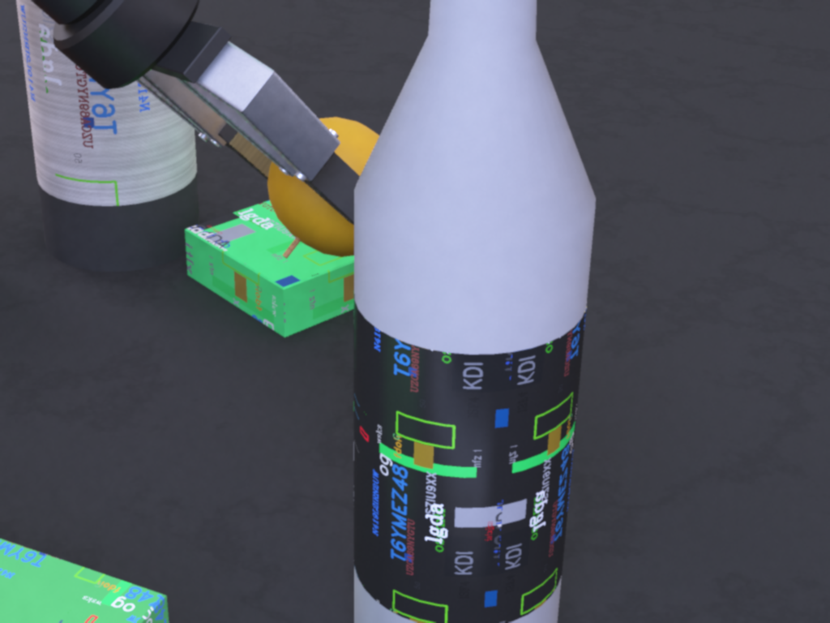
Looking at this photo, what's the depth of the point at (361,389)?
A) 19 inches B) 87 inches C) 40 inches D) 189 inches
A)
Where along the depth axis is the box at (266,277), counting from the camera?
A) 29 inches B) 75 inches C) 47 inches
A)
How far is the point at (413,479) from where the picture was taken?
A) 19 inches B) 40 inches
A)
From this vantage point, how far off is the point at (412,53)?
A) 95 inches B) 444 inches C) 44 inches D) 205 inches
C)
